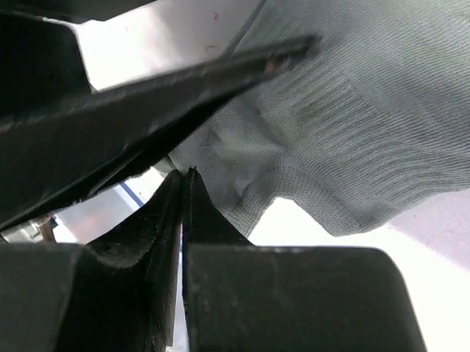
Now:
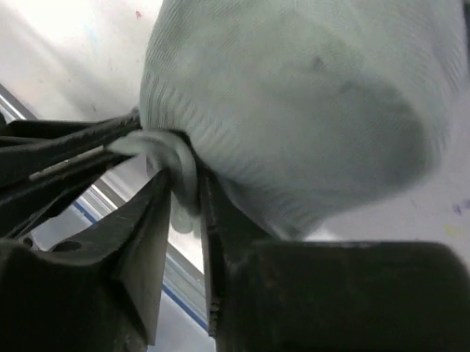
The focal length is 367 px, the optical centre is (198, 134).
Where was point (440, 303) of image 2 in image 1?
on the gripper
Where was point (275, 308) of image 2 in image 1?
on the gripper
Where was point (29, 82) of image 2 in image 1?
hidden
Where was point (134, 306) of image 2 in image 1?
on the gripper
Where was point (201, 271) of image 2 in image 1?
hidden
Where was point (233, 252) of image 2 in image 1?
on the gripper
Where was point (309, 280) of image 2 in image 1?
on the gripper
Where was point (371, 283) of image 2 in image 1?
on the gripper
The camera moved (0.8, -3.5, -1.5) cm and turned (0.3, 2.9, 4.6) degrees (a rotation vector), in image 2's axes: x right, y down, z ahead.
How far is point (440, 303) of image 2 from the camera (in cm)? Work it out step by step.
Same point in image 1: it moves with the camera, so can't triangulate
Estimated depth: about 3.0 cm
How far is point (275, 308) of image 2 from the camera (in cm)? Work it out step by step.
Same point in image 1: it moves with the camera, so can't triangulate
Estimated depth: about 3.5 cm
